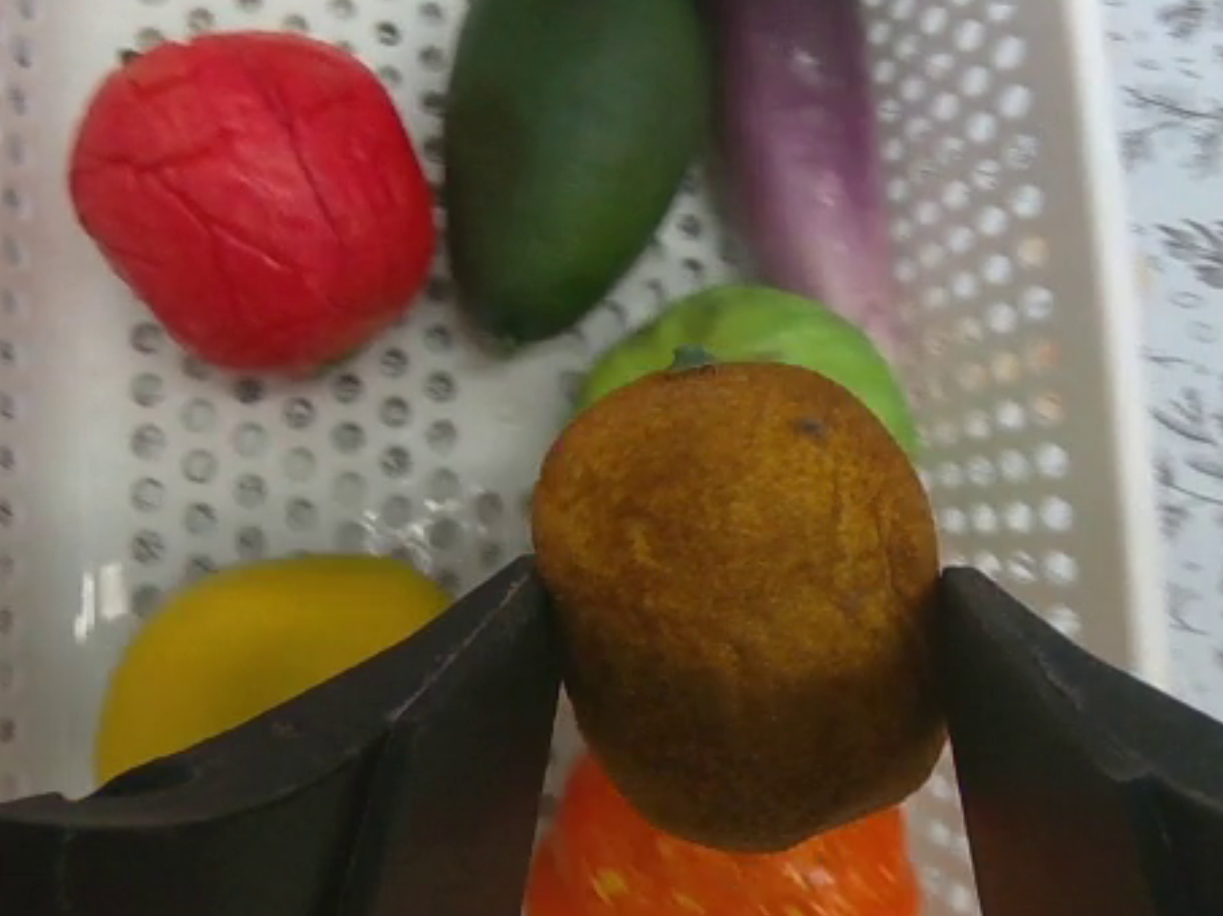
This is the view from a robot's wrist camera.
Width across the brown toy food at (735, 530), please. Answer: approx. 4.9 centimeters
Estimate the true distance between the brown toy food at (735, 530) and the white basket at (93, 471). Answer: approx. 17.8 centimeters
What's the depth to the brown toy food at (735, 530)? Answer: approx. 12.7 centimeters
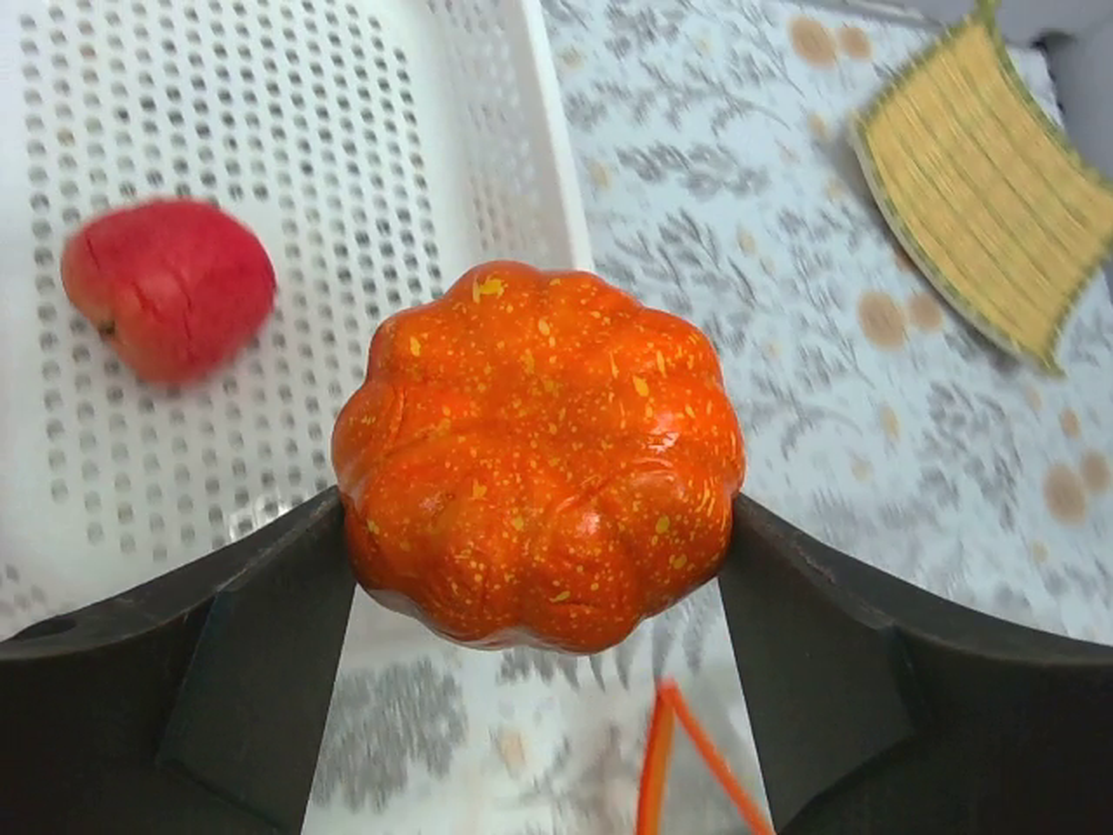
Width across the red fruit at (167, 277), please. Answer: approx. 6.1 centimeters
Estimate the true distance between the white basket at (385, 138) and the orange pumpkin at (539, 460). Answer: approx. 27.6 centimeters
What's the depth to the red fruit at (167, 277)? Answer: approx. 22.9 centimeters
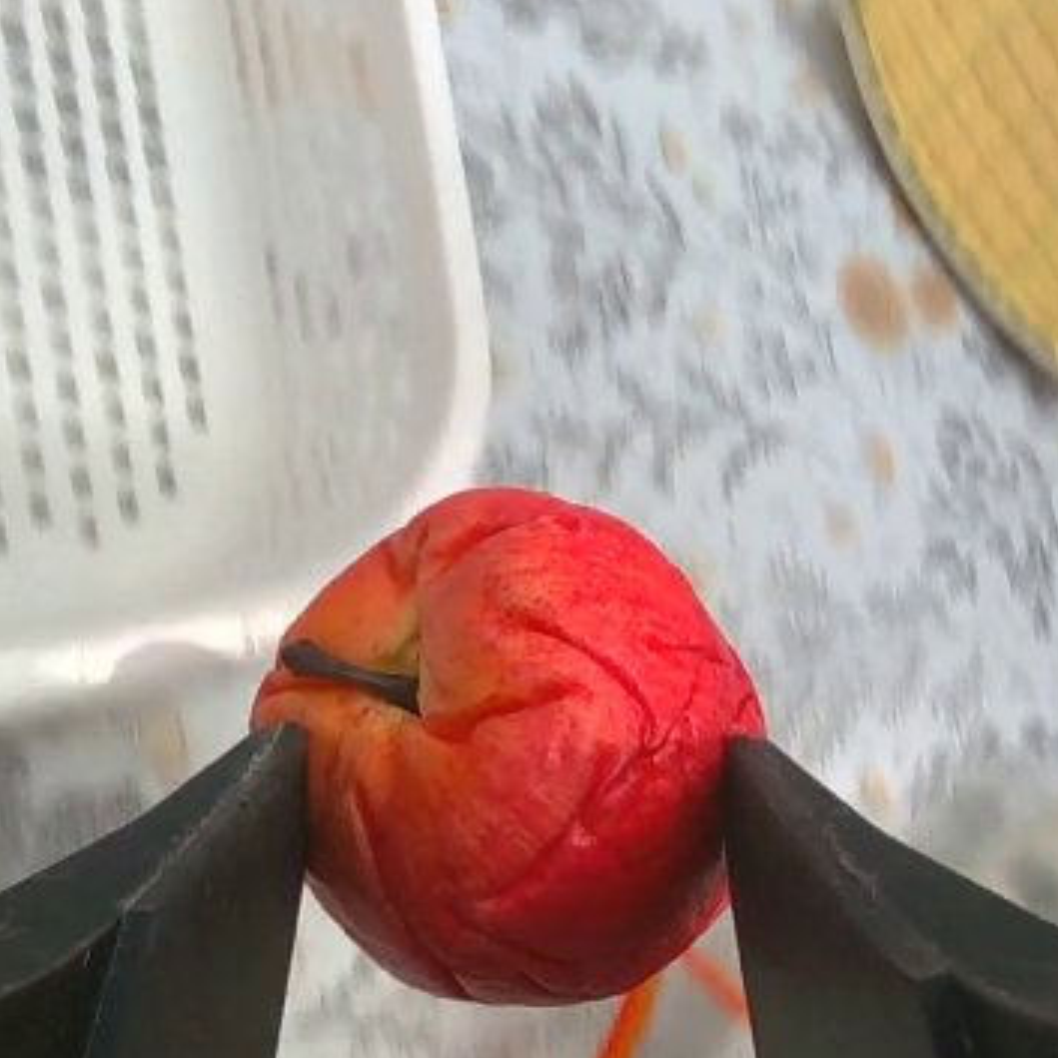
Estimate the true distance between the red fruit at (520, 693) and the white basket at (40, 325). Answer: approx. 21.5 centimeters
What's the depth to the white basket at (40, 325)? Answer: approx. 28.9 centimeters
